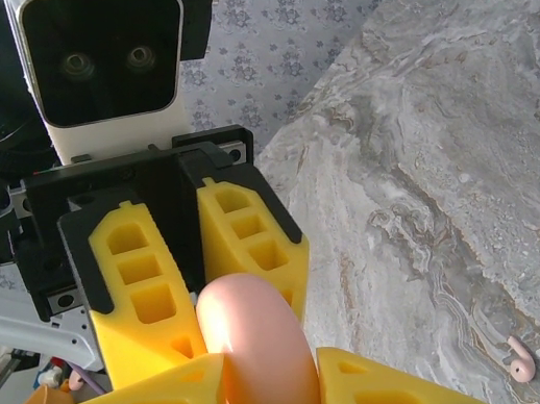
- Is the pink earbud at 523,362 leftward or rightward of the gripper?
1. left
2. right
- 2.
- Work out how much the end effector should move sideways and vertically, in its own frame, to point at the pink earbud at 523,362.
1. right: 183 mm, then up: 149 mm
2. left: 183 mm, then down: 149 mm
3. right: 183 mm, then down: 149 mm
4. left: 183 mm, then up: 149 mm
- 3.
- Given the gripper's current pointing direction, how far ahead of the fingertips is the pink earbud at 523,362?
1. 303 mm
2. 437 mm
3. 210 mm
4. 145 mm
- 4.
